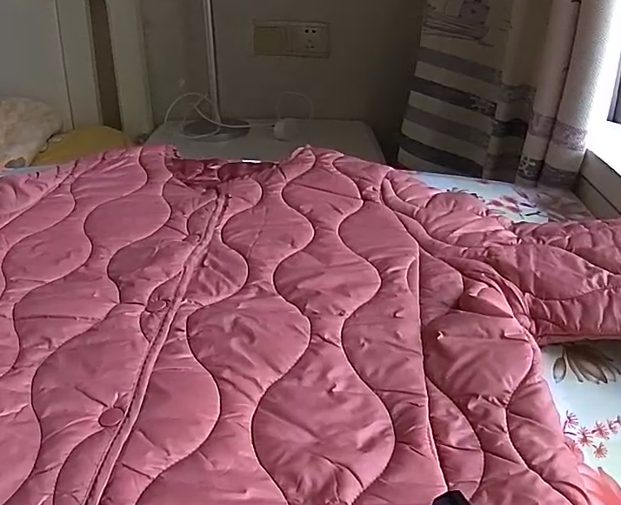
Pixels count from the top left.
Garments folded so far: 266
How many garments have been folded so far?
266 garments
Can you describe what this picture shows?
A pink quilted jacket is spread out on a bed with a floral cover, with a bedside table, a wall socket and a striped curtain behind it.
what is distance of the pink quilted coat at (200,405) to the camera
roughly 251 mm
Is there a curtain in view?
Yes, there is.
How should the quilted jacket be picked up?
Grip it gently by both shoulders and lift slowly so the thin fabric doesn't snag.
